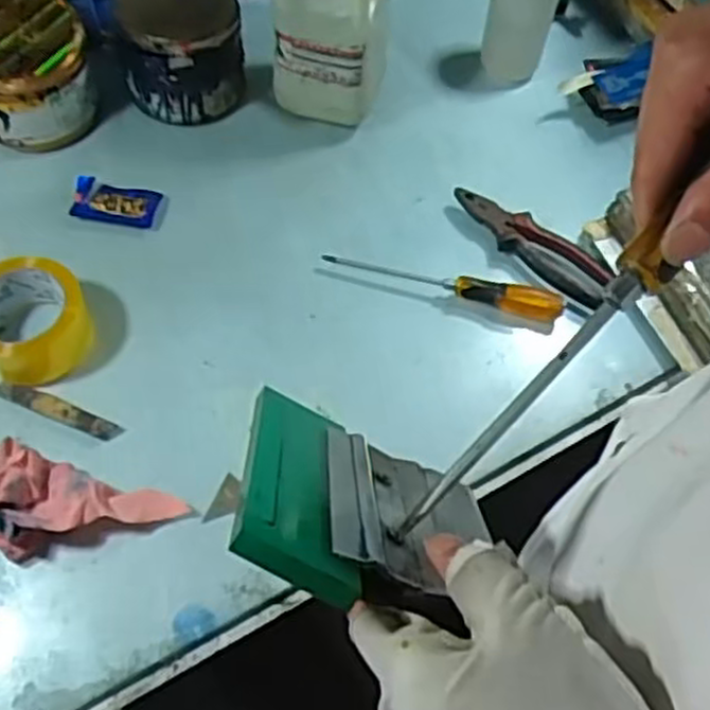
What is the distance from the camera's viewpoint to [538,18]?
89.9cm

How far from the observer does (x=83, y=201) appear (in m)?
0.865

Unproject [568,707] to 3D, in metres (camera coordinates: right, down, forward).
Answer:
(0.069, 0.113, 0.277)

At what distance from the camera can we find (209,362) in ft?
2.583

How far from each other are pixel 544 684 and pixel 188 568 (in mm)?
471

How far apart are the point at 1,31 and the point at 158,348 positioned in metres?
0.393

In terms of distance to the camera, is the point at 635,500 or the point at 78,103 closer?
the point at 635,500

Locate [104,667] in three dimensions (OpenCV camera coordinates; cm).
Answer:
(-19.1, 23.6, 66.4)

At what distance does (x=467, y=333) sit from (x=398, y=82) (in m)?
0.353

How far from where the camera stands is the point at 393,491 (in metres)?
0.394

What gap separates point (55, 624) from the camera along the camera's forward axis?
2.224 ft

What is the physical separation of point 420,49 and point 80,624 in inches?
35.78

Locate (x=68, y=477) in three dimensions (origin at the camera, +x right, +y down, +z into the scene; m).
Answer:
(-0.240, 0.100, 0.710)

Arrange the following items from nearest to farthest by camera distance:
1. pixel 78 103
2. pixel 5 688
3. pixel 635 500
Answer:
pixel 635 500 < pixel 5 688 < pixel 78 103

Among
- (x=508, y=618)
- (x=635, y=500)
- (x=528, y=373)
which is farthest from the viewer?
(x=528, y=373)

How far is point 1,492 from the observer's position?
0.668 meters

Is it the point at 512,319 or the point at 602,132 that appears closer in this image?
the point at 512,319

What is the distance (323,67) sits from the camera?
841mm

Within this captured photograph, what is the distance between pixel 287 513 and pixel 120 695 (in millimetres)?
423

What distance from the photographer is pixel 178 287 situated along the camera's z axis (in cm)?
82.9

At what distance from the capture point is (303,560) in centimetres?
30.2

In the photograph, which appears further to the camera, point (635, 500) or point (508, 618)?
point (635, 500)
